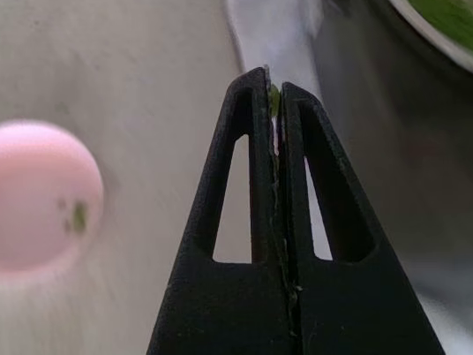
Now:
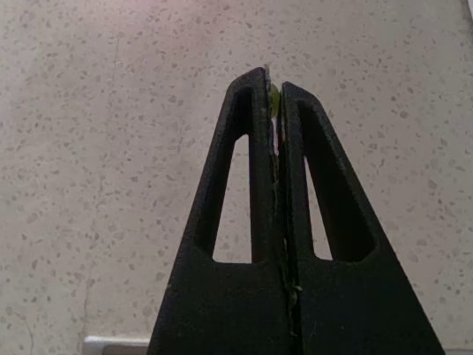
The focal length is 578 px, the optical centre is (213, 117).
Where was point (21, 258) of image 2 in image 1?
out of view
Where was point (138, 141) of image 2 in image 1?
out of view
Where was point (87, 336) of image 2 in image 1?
out of view
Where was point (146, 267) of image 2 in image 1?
out of view
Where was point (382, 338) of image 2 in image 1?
on the gripper
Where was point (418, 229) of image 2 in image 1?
out of view
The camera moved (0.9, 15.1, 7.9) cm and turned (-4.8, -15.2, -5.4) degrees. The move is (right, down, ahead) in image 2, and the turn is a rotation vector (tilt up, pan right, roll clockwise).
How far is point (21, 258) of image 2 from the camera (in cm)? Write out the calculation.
Same point in image 1: out of view, so can't triangulate
Depth: about 30.9 cm
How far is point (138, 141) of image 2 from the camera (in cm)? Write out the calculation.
Same point in image 1: out of view, so can't triangulate
Depth: about 32.8 cm
